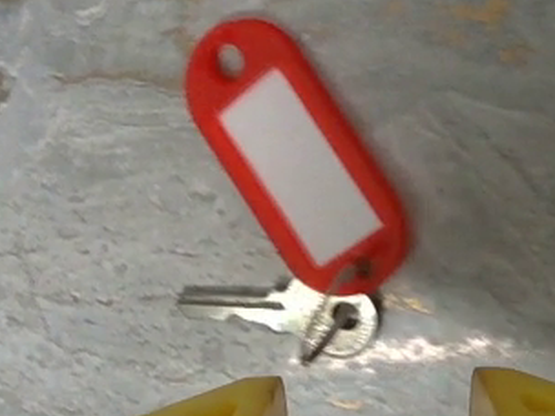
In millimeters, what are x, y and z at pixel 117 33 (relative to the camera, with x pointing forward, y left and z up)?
(127, 28, 31)

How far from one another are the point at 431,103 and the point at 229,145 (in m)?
0.036

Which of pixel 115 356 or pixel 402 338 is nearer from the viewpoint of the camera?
pixel 402 338

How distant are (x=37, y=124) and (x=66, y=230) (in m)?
0.021

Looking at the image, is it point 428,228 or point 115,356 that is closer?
point 428,228

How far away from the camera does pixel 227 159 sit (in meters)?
0.121

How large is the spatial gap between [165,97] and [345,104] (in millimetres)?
34

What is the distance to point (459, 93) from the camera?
3.95 inches

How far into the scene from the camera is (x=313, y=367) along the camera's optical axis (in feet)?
0.416

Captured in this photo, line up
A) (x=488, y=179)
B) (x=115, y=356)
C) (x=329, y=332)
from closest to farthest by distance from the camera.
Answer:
(x=488, y=179) → (x=329, y=332) → (x=115, y=356)

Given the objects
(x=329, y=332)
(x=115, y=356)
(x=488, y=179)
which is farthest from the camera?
(x=115, y=356)

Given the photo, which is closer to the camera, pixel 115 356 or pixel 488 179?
pixel 488 179

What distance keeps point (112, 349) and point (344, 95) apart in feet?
0.243

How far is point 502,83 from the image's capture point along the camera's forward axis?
0.317 feet

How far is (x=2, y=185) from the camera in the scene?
0.152 m

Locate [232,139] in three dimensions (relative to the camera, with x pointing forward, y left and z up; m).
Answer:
(0.120, 0.007, 0.011)

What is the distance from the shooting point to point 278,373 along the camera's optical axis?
0.430ft

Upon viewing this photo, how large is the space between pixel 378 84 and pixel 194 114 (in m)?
0.033

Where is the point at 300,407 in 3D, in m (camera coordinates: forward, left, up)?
(0.131, -0.004, -0.035)

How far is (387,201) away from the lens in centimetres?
10.9

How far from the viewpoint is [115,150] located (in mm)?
135

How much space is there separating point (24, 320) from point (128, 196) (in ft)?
0.142

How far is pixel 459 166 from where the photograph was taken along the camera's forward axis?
0.339 feet
